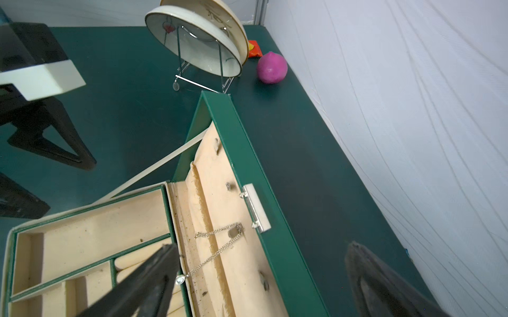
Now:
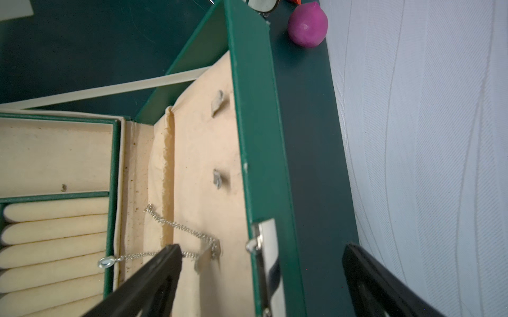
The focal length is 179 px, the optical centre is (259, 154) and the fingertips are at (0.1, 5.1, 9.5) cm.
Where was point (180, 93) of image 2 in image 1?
[195, 150]
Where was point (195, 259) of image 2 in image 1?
[233, 245]
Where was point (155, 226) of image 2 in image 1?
[204, 241]
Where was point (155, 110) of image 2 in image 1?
[183, 169]
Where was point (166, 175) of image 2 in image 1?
[201, 205]
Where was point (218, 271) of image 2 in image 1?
[245, 242]
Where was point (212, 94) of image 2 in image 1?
[213, 142]
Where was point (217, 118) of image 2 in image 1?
[220, 154]
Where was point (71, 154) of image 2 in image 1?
[140, 218]
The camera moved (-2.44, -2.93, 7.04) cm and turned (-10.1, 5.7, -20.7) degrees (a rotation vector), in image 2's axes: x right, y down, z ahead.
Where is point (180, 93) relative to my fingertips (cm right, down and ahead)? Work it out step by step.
Match in image 1: (195, 150)
Lens distortion: small
Corrected for the turn = (195, 150) rotated by (10.1, -5.7, 20.7) degrees = (184, 90)
Parallax in x = 184 - 180 = 4 px, too small to triangulate
Estimated depth ≈ 15.3 cm
Right of the camera ≈ -6.9 cm
Down from the camera ≈ -4.9 cm
From the fingertips = (right, down, depth) - fingertips = (-6.9, -4.9, 15.3) - (0.1, 5.1, 9.5) = (-7.0, -10.0, 5.8) cm
Would closing now pinch that exact spot? no
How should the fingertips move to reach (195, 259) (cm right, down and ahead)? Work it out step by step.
Match in image 1: (233, 245)
Lens distortion: small
Corrected for the turn = (233, 245) rotated by (10.1, -5.7, 20.7) degrees = (193, 193)
Parallax in y = 193 - 259 = -66 px
Pixels from centre = 193 - 154 = 39 px
Depth = (focal length × move down - pixels from centre × move ahead) / parallax = (179 × (-2.93) - 39 × 7.04) / (-66) = (-524.47 - 274.56) / (-66) = -799.03 / (-66) = 12.1 cm
Right of the camera ≈ -4.4 cm
Down from the camera ≈ 6.7 cm
From the fingertips = (right, down, depth) - fingertips = (-4.4, 6.7, 12.1) - (0.1, 5.1, 9.5) = (-4.5, 1.6, 2.6) cm
Would closing now pinch that exact spot? no
